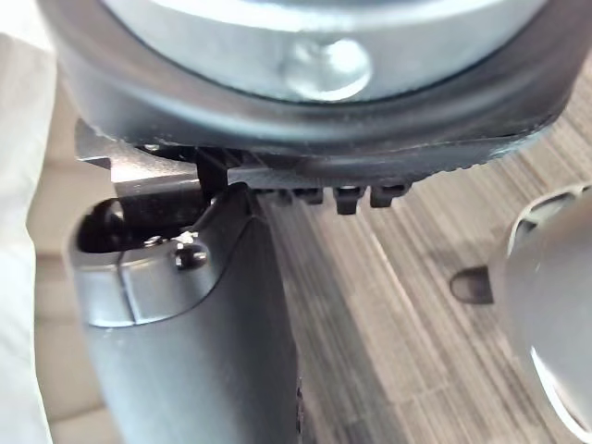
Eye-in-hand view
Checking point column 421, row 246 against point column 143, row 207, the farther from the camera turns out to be point column 421, row 246.
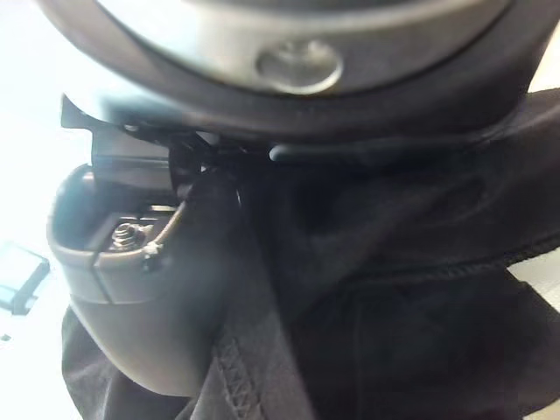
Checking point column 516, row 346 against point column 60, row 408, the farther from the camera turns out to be point column 60, row 408.
